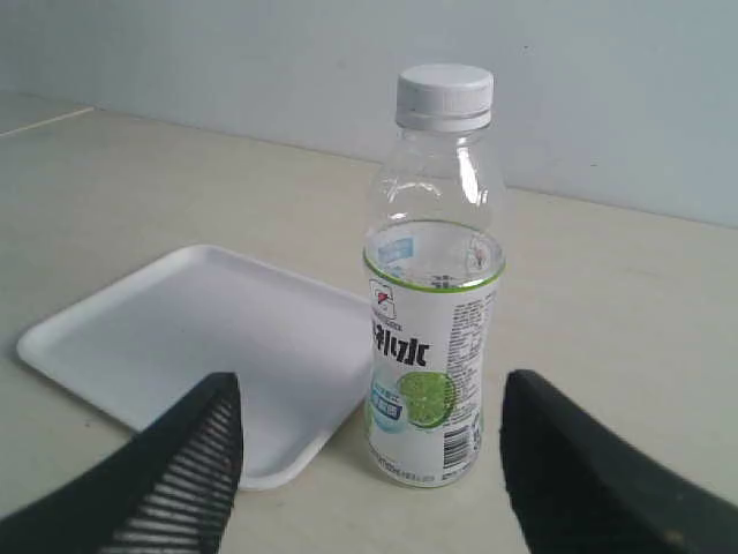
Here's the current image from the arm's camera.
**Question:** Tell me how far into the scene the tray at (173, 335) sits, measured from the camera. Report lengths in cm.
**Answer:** Depth: 44.7 centimeters.

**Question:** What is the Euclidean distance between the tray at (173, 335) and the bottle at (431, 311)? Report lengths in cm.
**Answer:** Just about 25.9 centimeters.

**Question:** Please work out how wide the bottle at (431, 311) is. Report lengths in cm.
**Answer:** Probably around 6.3 centimeters.

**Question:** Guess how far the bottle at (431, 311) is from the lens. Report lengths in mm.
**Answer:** I'd say 266 millimeters.

